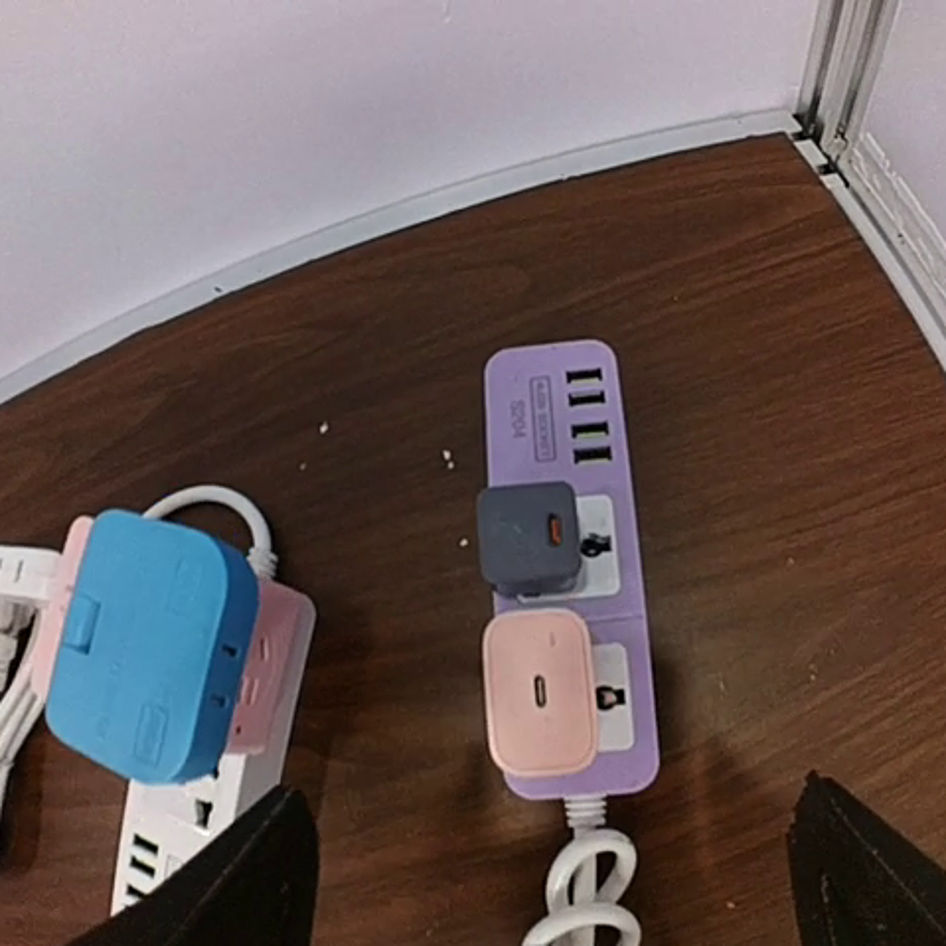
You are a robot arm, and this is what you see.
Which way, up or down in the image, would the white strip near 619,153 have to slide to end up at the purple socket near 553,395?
down

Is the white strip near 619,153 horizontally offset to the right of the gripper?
yes

